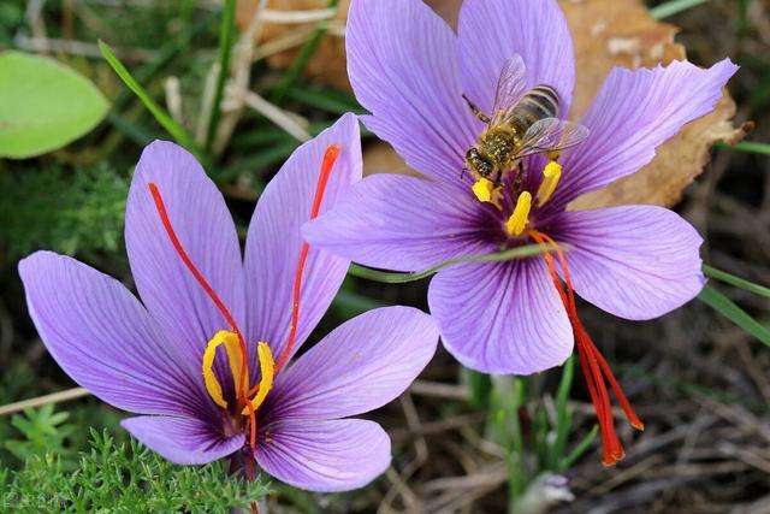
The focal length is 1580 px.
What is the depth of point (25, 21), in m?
0.24
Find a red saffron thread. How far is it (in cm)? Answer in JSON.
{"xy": [590, 360], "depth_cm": 18.4}
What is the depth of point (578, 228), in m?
0.20
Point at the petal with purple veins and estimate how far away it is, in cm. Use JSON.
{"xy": [286, 237], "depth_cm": 18.9}
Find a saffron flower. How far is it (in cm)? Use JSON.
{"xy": [232, 324], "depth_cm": 18.6}
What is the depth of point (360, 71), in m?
0.19
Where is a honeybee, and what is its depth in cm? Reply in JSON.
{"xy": [519, 125], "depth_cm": 19.2}
